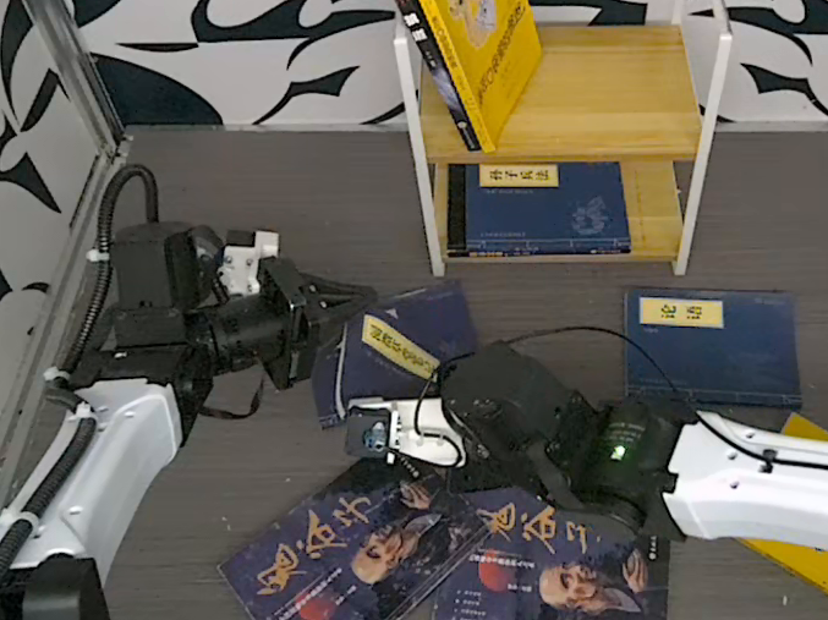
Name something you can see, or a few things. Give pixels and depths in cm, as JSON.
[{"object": "wooden white frame bookshelf", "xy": [604, 149], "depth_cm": 94.2}]
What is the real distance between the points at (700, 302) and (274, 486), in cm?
49.3
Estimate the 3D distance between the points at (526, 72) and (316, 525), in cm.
50.1
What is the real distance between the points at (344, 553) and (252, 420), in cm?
20.7
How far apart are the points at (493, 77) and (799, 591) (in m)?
0.568
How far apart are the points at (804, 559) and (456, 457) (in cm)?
40.2
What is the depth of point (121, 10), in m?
1.139
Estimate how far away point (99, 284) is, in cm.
67.8
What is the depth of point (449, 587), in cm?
84.4
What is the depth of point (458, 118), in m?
0.893
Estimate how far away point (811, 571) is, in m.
0.862
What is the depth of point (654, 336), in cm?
102.9
